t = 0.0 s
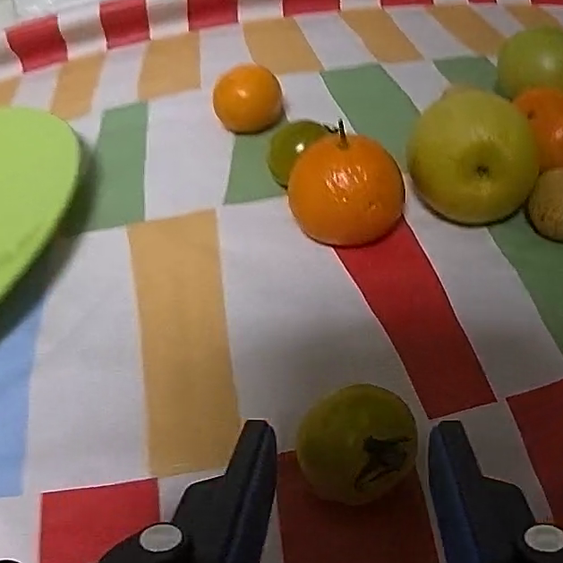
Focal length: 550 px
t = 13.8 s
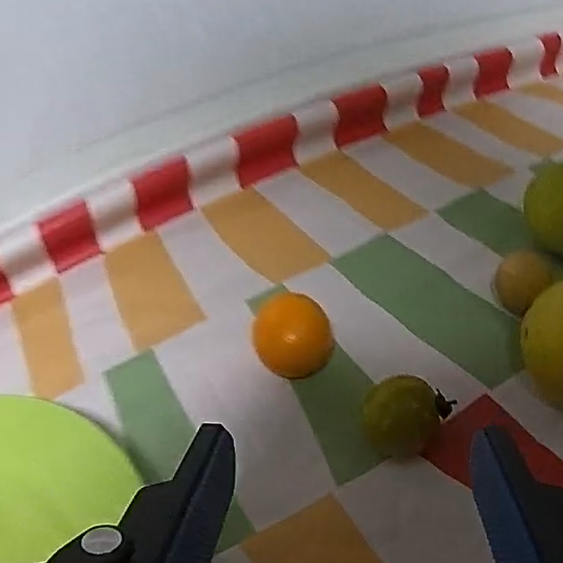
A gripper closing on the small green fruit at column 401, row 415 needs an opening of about 29 millimetres.
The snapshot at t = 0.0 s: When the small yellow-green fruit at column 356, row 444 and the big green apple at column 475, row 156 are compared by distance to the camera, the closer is the small yellow-green fruit.
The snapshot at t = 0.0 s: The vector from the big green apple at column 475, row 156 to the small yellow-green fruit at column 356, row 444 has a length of 110 millimetres.
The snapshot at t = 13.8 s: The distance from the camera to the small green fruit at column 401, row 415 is 182 millimetres.
